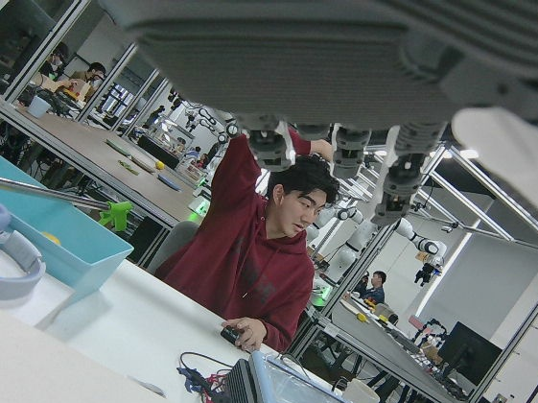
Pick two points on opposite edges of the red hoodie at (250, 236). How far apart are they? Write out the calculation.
Physical size ≈ 39.4 cm
Endpoints: (207, 212), (313, 273)
Size in the image = √((313 − 207)² + (273 − 212)²) = 122 px
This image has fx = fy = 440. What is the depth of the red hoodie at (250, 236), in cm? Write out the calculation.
Depth = focal length × physical size / size in the image = 440 × 39.4 / 122 = 142.1 cm
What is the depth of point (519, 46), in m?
0.072
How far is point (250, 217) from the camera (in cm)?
139.5
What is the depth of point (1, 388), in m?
0.365
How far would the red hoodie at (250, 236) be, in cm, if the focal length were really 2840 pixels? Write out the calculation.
Depth = focal length × physical size / size in the image = 2840 × 39.4 / 122 = 917.2 cm
